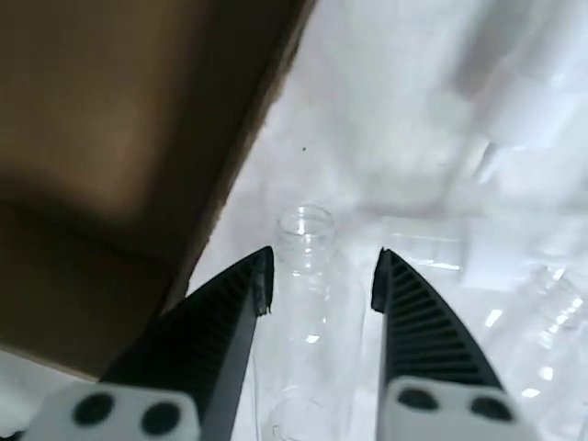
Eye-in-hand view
| distance from the surface at (74, 142) to the surface at (165, 109) | 3.5cm |
| camera depth of the surface at (72, 276) | 14.2cm |
| d(the surface at (301, 215), the surface at (351, 270)) | 3.0cm |
| the surface at (126, 28)–the surface at (401, 66) distance | 8.1cm |
| depth reading for the surface at (126, 28) | 12.2cm |
| camera range gap the surface at (351, 270) over the surface at (401, 66) | 3.6cm |
| the surface at (301, 215) z distance from camera | 14.7cm |
| camera depth of the surface at (165, 109) | 13.3cm |
